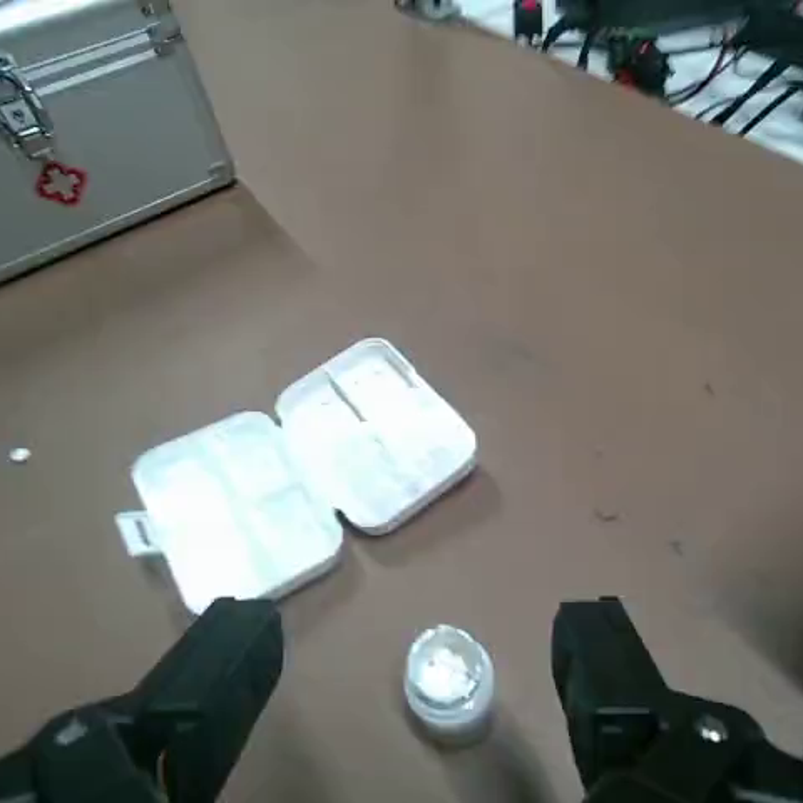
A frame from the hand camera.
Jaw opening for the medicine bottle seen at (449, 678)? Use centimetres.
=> 3.2 centimetres wide.
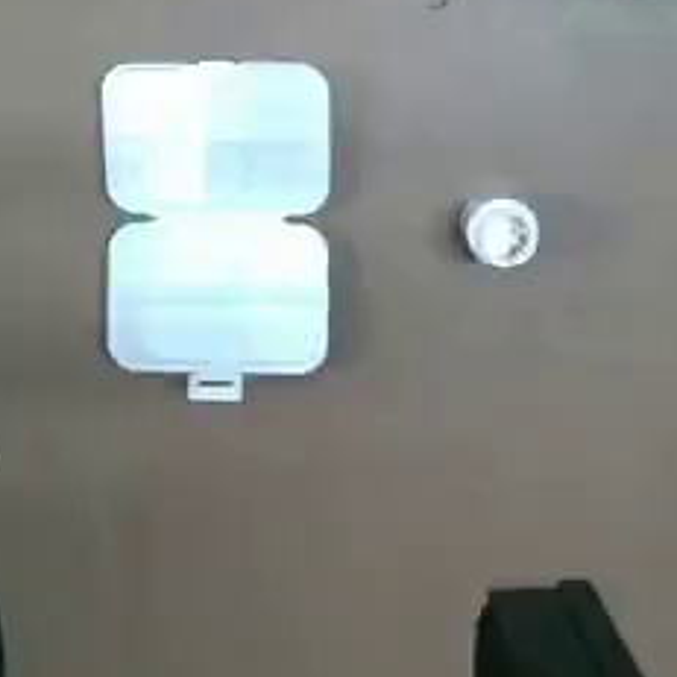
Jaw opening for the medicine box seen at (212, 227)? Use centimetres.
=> 9.8 centimetres wide.
